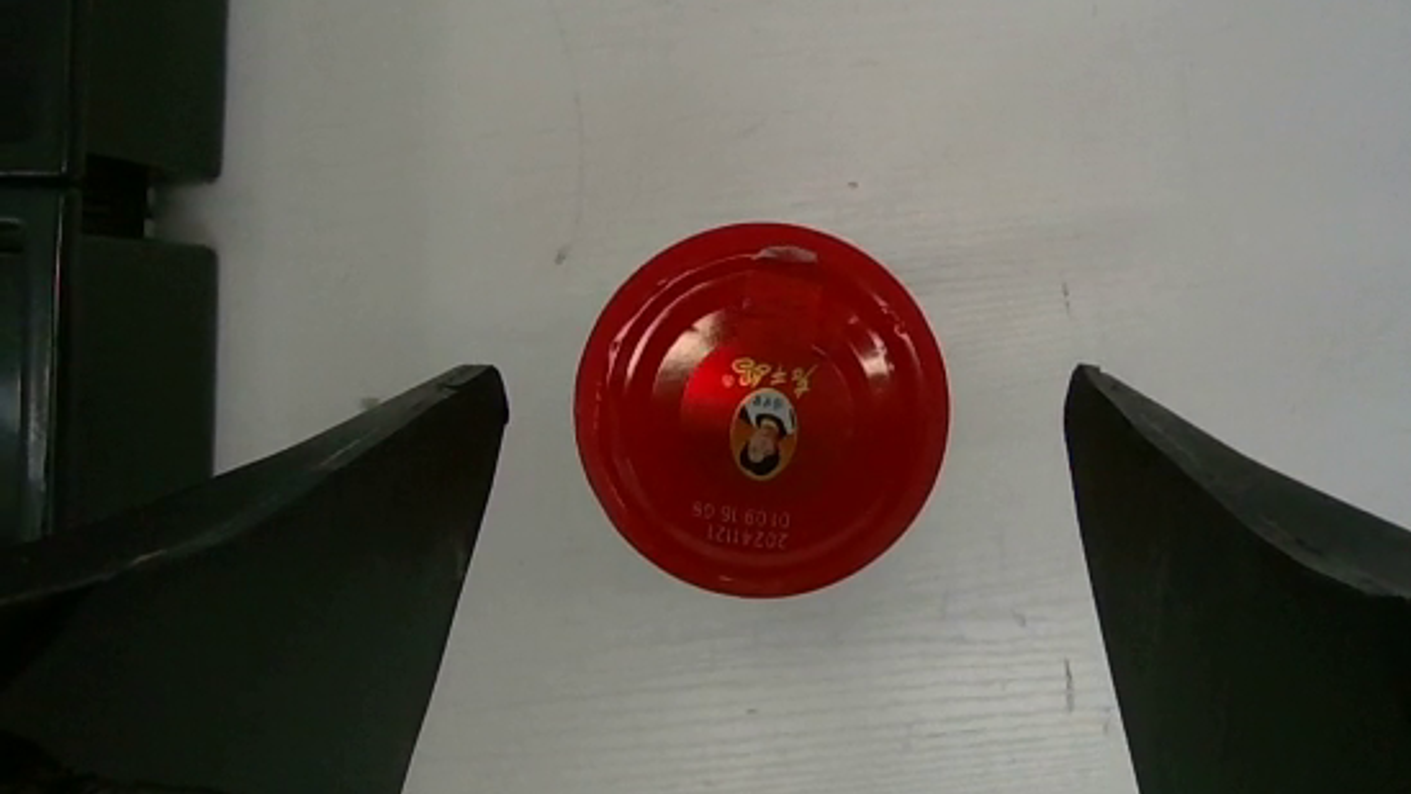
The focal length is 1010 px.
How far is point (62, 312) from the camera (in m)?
0.228
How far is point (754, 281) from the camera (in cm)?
17.5
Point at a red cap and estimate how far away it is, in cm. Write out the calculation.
Position in the image: (762, 381)
Edge pixels: (576, 409), (947, 409)
Size in pixels = 947 - 576 = 371 px
Real size ≈ 6.4 cm
Depth = focal length * real size / size in pixels = 1010 * 6.4 / 371 = 17.4 cm
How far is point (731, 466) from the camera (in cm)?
17.4
